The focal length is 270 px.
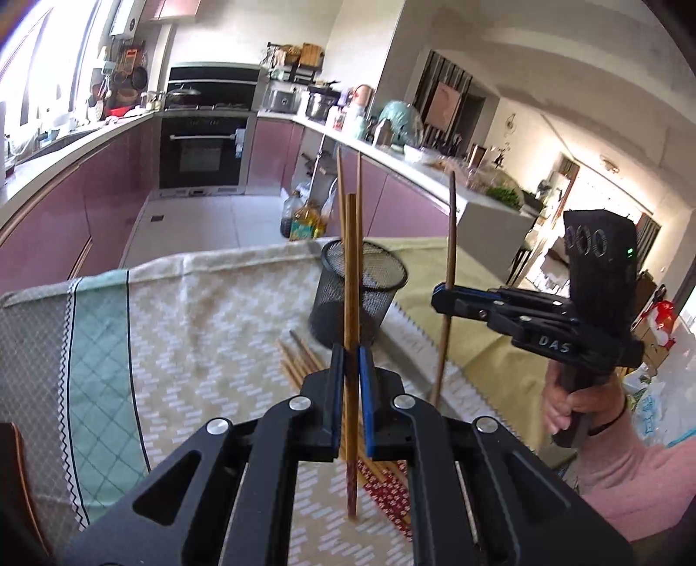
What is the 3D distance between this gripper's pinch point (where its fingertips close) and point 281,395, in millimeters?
132

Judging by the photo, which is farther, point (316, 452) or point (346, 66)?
point (346, 66)

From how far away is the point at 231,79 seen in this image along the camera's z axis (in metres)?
1.743

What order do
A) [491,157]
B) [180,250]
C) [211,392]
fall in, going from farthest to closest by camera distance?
[491,157], [180,250], [211,392]

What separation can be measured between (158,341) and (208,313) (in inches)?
2.69

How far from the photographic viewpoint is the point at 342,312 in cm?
25.8

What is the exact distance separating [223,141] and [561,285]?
508.0 cm

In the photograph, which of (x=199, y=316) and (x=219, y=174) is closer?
(x=199, y=316)

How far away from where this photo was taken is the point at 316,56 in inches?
77.50

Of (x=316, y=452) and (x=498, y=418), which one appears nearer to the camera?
(x=316, y=452)

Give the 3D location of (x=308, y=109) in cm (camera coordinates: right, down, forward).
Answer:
(-32.9, -138.7, 181.4)

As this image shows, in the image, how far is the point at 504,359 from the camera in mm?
335

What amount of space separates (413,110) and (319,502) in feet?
6.182

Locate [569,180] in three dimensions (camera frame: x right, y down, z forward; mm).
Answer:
(5297, -2452, 4460)

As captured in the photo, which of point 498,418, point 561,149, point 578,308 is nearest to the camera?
point 578,308

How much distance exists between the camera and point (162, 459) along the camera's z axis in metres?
0.136

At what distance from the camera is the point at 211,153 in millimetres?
1825

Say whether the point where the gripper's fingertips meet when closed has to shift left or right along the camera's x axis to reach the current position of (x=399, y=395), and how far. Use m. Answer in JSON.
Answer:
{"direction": "right", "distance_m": 0.018}

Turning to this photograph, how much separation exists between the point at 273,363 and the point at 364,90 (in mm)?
1804

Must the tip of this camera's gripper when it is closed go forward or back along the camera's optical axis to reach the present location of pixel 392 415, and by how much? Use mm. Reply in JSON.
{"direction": "back", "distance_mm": 55}

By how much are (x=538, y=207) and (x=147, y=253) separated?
344.6 cm

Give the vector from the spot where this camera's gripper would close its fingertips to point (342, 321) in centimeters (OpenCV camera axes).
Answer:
(-0.7, 0.5, 13.4)

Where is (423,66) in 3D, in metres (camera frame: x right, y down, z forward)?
(0.931, -2.733, 2.488)

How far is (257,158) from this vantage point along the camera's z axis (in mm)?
2054

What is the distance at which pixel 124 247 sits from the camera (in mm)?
1147

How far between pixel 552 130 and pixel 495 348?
20.972ft

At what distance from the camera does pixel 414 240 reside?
21.83 inches
